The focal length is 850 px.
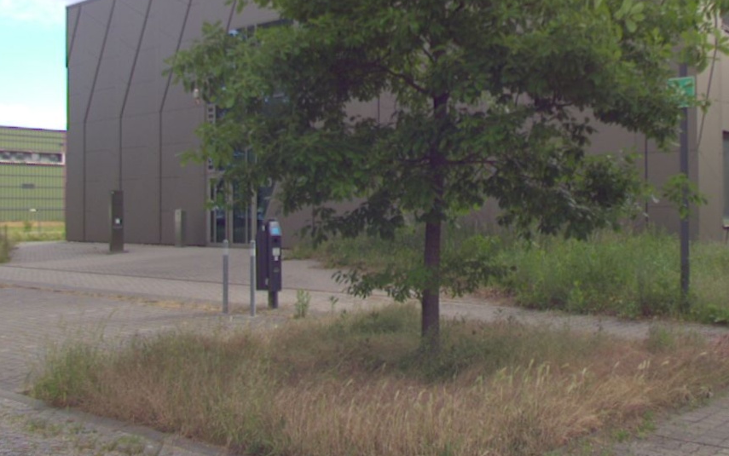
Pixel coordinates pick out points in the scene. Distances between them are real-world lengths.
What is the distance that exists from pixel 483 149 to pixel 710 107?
216 centimetres

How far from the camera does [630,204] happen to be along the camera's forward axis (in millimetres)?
7882

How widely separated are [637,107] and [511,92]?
984 millimetres

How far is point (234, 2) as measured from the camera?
22.9 feet

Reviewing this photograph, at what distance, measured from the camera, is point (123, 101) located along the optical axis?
33.8 meters

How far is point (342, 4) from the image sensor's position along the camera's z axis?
684 centimetres

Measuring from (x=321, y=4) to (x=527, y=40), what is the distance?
1.66 m

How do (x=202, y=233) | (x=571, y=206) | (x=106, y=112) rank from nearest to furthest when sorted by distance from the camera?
(x=571, y=206), (x=202, y=233), (x=106, y=112)

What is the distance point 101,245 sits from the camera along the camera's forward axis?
115 feet

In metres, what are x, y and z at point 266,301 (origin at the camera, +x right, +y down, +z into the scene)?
(-1.64, 1.20, 14.55)

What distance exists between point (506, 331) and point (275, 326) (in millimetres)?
3300

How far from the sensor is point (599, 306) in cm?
1200

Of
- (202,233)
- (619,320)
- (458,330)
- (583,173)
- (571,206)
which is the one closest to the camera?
(571,206)

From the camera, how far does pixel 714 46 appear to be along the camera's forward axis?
5.23m

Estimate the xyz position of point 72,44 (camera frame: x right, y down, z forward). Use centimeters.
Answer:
(-1240, -763, 3643)

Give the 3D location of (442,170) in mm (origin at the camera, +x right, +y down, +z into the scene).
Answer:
(698, -502, 7493)

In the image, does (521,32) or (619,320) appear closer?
(521,32)

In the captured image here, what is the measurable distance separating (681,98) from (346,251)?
1552cm

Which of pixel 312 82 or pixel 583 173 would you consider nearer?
pixel 312 82

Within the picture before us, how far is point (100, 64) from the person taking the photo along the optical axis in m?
35.1

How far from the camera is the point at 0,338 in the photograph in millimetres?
11373

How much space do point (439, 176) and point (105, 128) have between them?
2927 cm

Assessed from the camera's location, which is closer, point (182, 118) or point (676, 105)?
point (676, 105)
